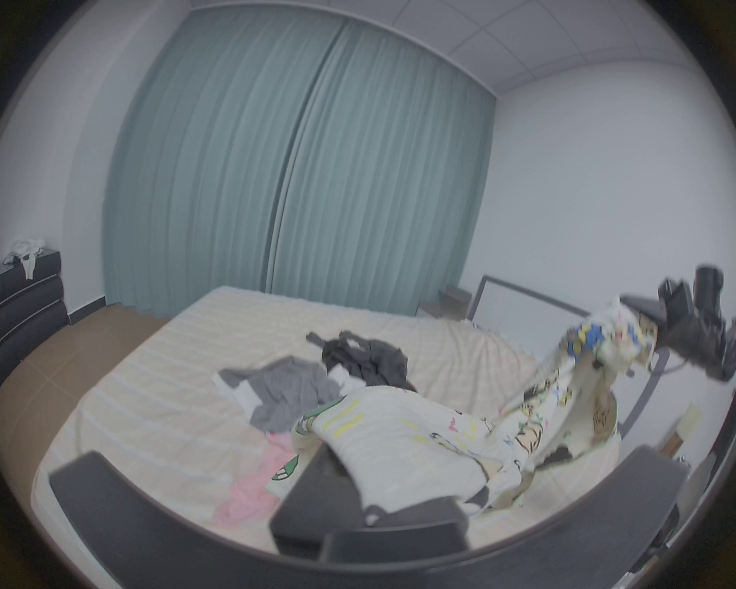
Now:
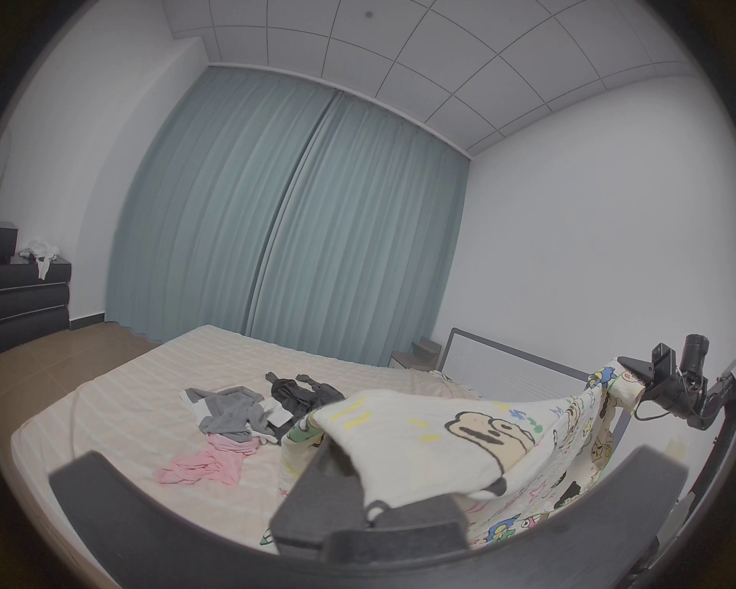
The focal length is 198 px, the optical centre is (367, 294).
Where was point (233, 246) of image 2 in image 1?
[241, 195]
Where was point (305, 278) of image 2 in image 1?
[328, 224]
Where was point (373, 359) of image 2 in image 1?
[401, 309]
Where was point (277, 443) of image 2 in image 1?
hidden
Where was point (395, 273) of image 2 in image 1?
[424, 216]
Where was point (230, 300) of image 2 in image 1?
[244, 257]
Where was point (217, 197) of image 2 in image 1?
[217, 142]
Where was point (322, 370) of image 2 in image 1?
[361, 323]
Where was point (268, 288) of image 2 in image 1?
[286, 238]
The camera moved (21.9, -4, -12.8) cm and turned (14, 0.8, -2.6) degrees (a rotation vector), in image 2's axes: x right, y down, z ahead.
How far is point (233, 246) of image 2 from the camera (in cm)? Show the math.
Match in image 1: (241, 195)
Lens distortion: too large to triangulate
Estimated depth ≈ 138.7 cm
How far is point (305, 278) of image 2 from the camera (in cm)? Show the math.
Match in image 1: (328, 224)
Lens distortion: small
With the camera's turn undone = (328, 224) rotated by (-14, -0.8, 2.6) degrees = (329, 273)
Shift in x = 329 − 305 = 24 px
Pixels from centre = 329 − 367 = -38 px
Depth = (focal length × move right − pixels from centre × move ahead) ÷ shift = (198 × 21.9 − (-38) × (-12.8)) ÷ 24 = (4336.2 − 486.4) ÷ 24 = 3849.8 ÷ 24 = 160.4 cm
